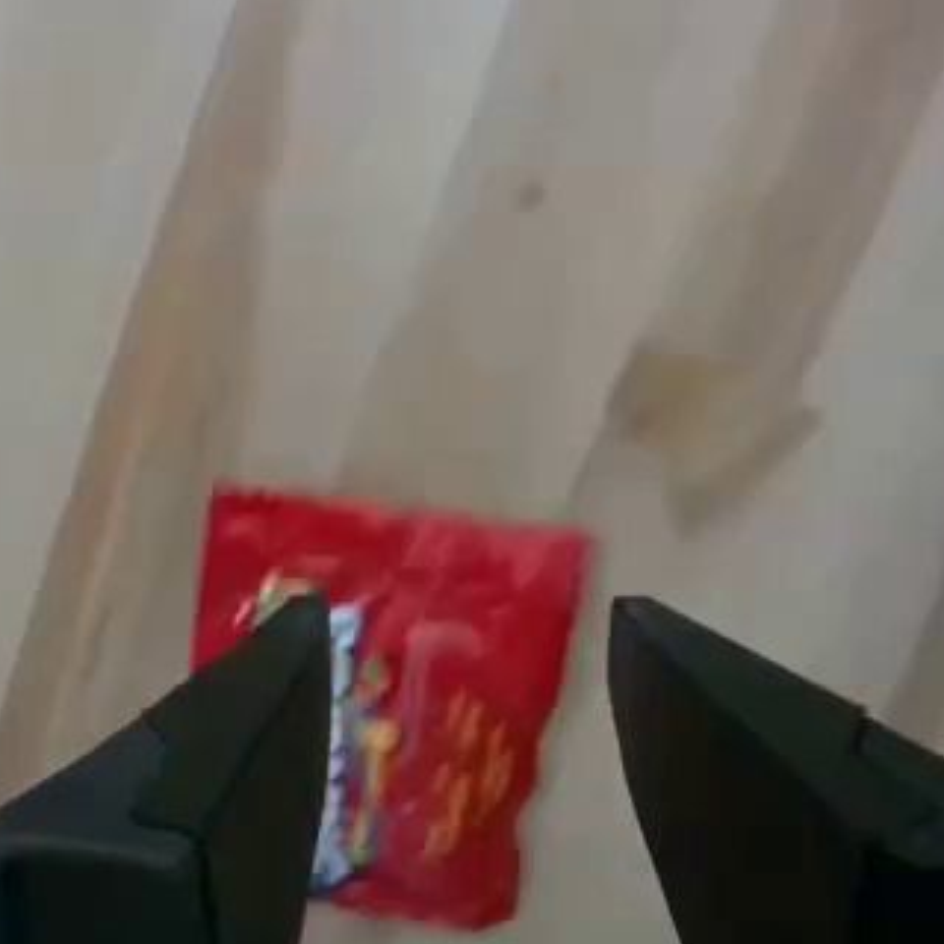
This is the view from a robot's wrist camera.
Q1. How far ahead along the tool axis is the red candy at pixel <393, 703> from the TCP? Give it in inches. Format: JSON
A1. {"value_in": 2.5}

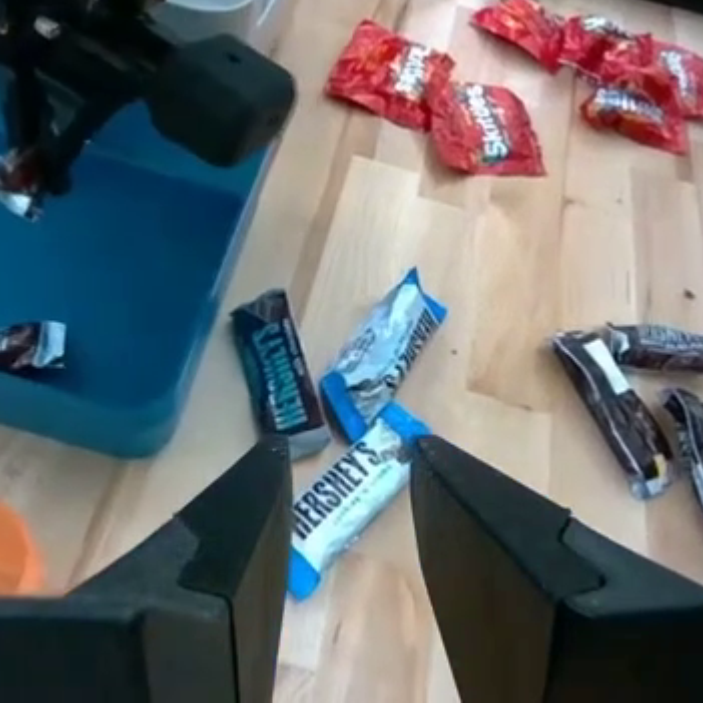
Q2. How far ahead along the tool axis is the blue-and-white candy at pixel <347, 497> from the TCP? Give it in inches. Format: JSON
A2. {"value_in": 5.4}

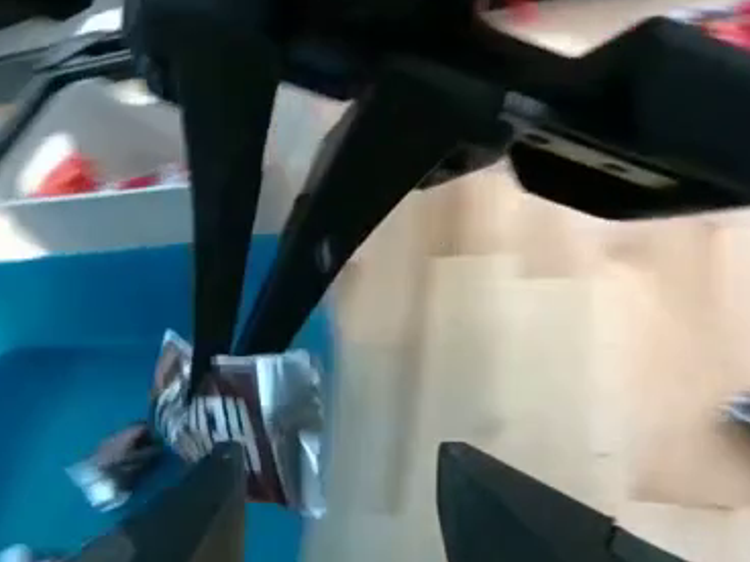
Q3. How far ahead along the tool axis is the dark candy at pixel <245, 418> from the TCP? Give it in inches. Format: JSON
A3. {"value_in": 0.9}

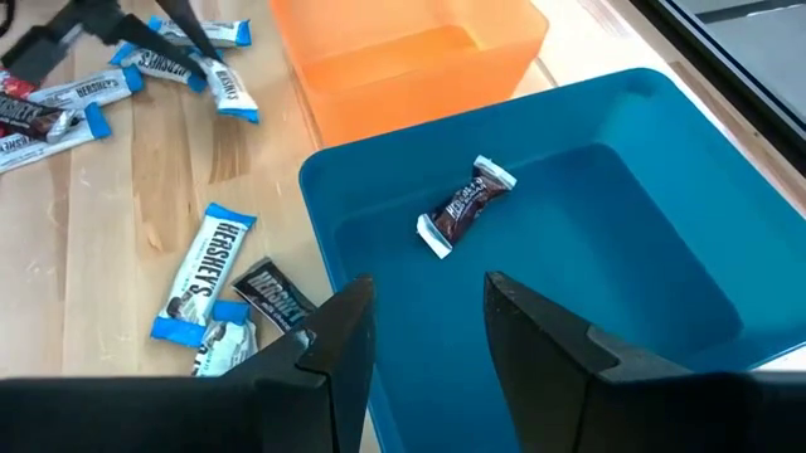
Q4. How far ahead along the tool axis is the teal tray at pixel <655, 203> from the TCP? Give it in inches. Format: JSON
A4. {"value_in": 7.6}

